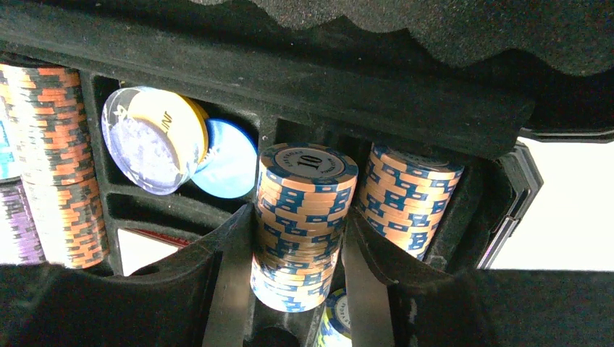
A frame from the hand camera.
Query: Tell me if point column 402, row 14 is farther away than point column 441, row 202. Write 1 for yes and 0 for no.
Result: 0
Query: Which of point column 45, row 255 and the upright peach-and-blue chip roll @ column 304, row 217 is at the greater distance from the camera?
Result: Point column 45, row 255
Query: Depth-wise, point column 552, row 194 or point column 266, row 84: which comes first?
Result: Point column 266, row 84
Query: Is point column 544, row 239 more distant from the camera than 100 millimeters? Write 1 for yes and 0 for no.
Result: 1
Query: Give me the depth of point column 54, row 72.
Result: Approximately 153 millimeters
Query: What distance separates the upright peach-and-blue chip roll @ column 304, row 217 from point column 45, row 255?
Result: Approximately 226 millimeters
